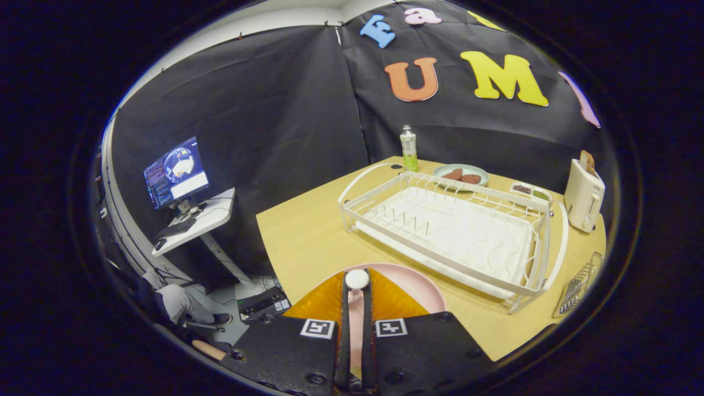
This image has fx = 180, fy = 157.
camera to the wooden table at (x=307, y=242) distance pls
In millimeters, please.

approximately 368 millimeters

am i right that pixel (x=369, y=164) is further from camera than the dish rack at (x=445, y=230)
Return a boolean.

true

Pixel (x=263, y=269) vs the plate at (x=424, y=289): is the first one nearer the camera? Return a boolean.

false

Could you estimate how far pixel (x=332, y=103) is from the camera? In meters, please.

approximately 0.876 meters

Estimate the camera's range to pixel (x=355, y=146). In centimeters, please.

approximately 105.8 centimeters

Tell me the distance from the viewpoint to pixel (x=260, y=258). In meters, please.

approximately 1.025 meters

